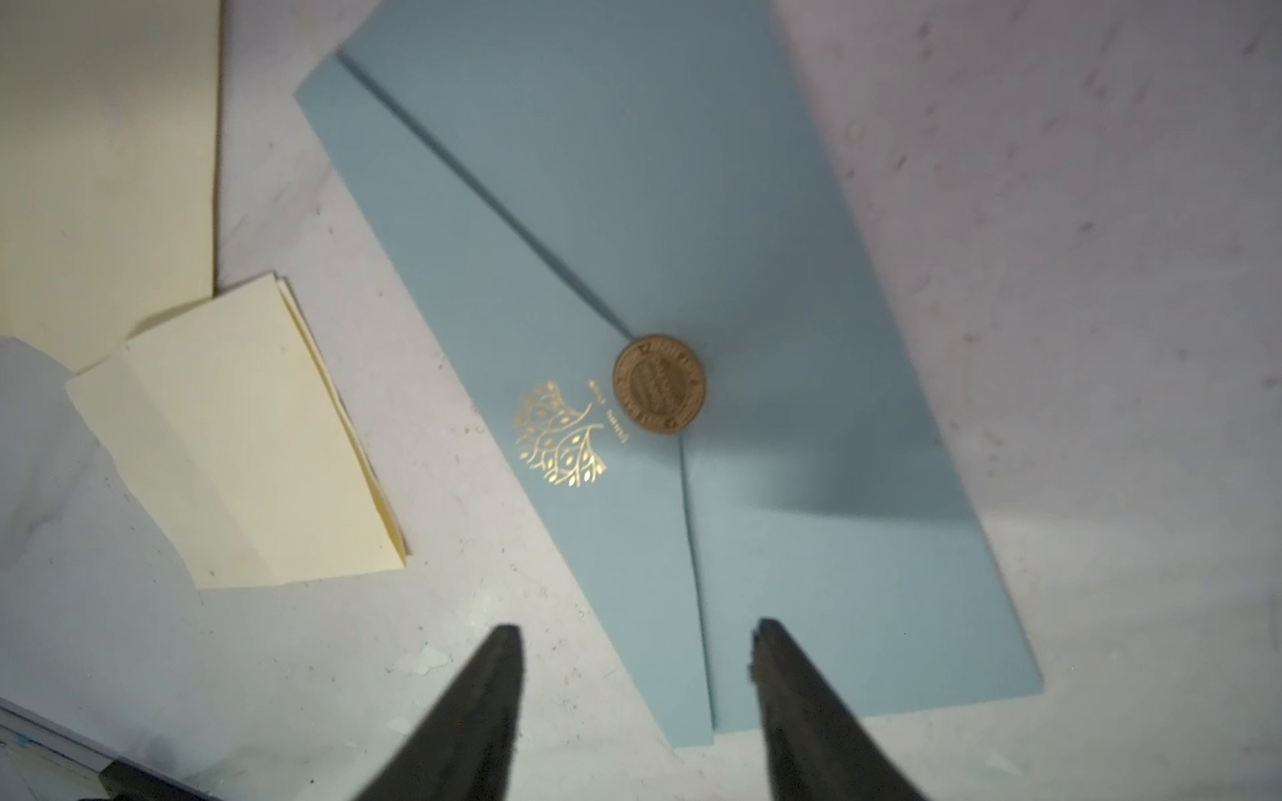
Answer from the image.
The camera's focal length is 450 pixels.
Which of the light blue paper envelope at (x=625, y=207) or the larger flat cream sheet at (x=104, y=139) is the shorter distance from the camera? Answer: I'd say the light blue paper envelope.
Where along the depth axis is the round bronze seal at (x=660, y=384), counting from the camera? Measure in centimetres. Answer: Somewhere near 12.3 centimetres.
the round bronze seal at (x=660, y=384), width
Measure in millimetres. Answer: Approximately 26 millimetres.
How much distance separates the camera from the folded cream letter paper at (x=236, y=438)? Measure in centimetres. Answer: About 17.9 centimetres.
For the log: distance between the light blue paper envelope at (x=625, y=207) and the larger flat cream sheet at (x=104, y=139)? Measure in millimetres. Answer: Looks like 184 millimetres.
